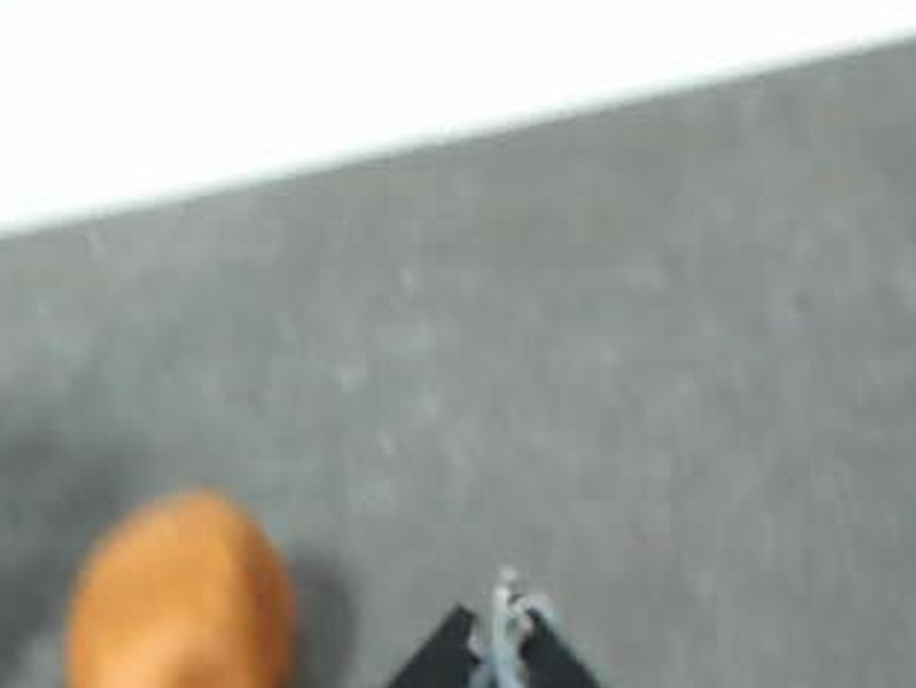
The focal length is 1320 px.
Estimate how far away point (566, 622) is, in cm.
38.4
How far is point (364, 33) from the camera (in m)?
0.75
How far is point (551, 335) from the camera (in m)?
0.54
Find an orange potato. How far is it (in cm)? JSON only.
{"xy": [179, 625], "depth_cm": 34.6}
